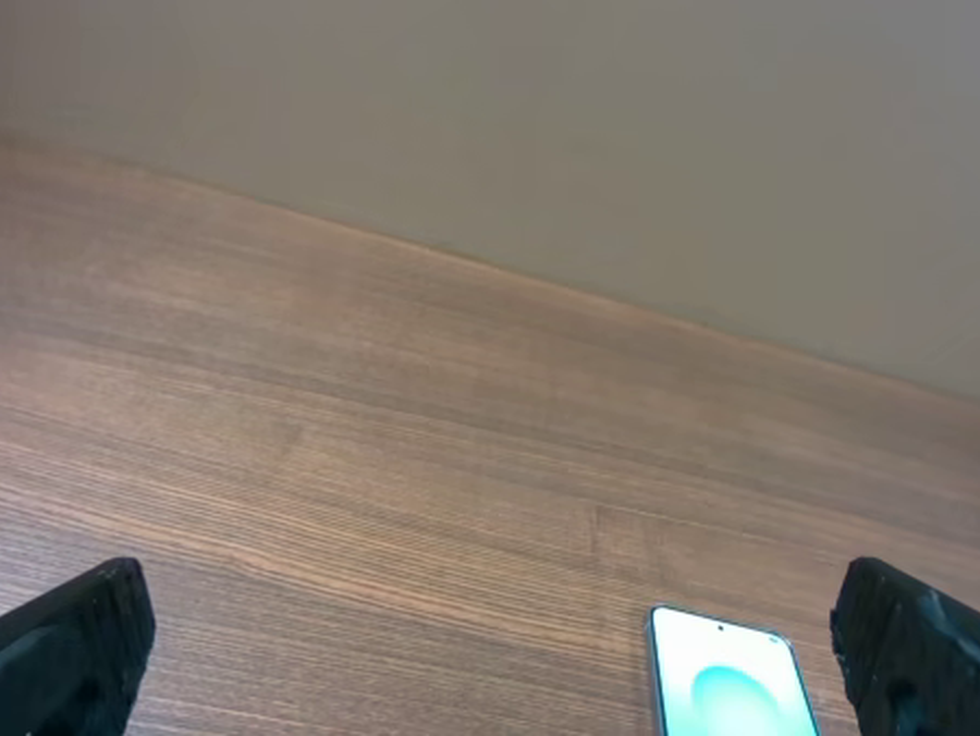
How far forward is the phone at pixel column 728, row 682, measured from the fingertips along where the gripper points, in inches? 5.6
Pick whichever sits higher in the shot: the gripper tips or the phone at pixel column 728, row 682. the gripper tips
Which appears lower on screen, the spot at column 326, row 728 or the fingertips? the spot at column 326, row 728
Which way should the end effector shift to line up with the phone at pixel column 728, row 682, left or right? right
